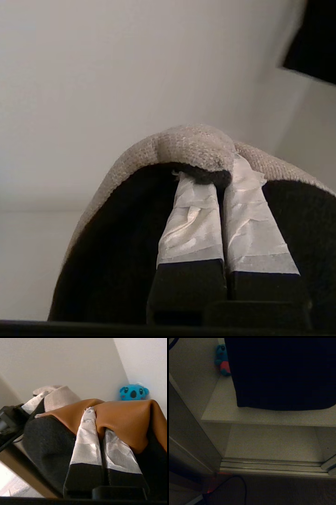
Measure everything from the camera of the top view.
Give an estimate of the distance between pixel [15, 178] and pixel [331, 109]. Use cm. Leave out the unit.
62.2
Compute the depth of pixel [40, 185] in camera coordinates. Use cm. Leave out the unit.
59.8
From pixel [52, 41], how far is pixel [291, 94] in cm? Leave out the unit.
47.1
